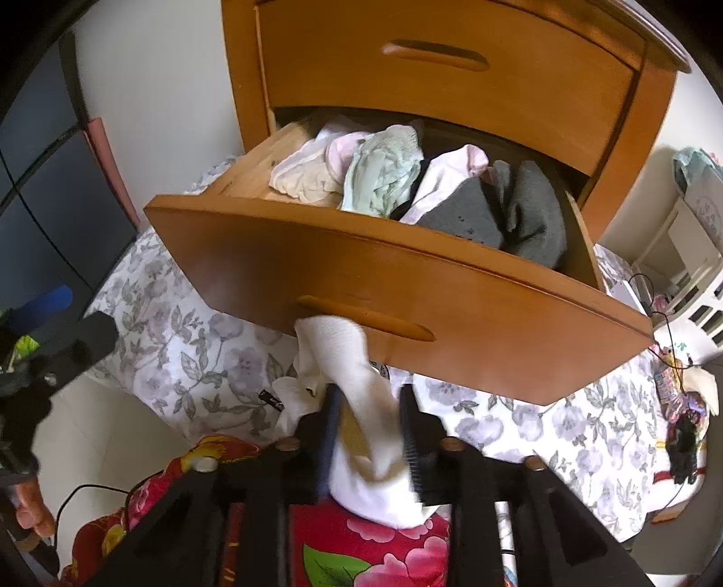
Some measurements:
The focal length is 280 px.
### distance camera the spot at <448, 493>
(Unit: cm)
About 6.6 cm

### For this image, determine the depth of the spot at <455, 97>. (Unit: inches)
About 7.8 in

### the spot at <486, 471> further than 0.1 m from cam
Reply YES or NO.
NO

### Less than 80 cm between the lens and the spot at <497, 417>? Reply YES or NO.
YES

